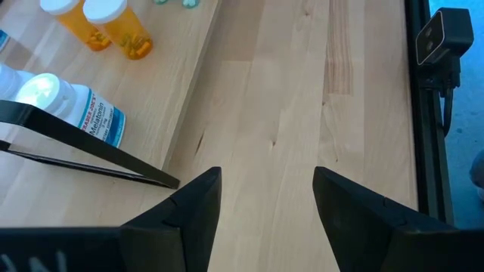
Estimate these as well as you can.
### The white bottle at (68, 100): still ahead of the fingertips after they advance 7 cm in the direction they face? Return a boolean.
true

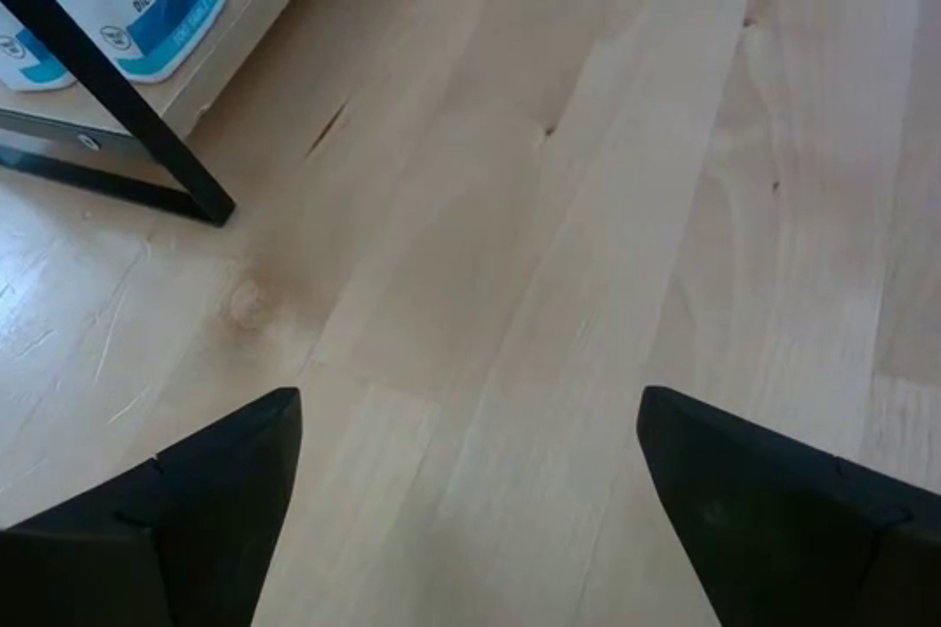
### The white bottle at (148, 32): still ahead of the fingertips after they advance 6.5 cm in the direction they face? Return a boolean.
true

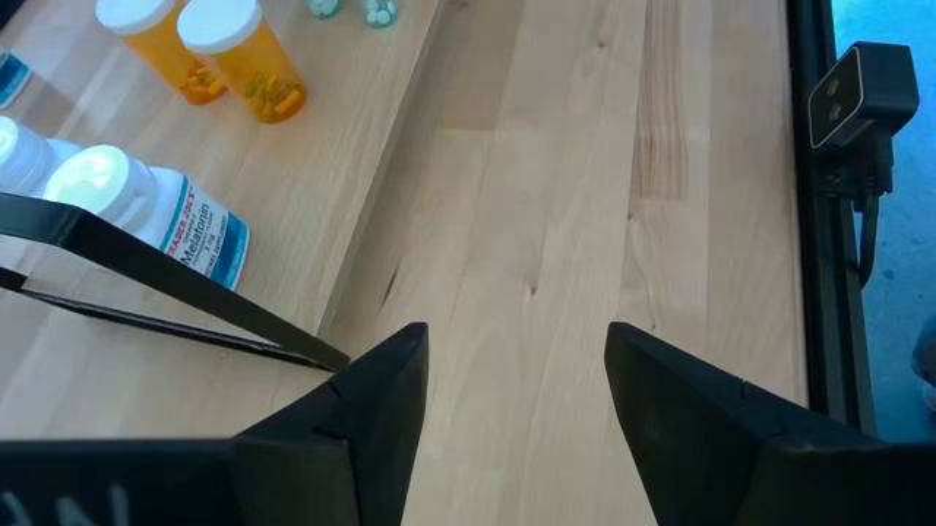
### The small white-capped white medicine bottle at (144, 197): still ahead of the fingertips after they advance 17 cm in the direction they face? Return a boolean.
false

